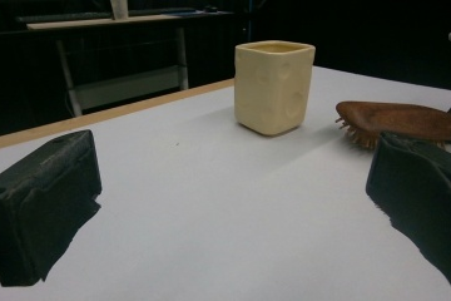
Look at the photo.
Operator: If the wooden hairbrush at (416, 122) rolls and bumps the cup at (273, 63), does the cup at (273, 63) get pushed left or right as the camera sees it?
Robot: left
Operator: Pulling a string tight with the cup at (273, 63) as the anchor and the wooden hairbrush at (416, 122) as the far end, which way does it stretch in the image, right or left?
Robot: right
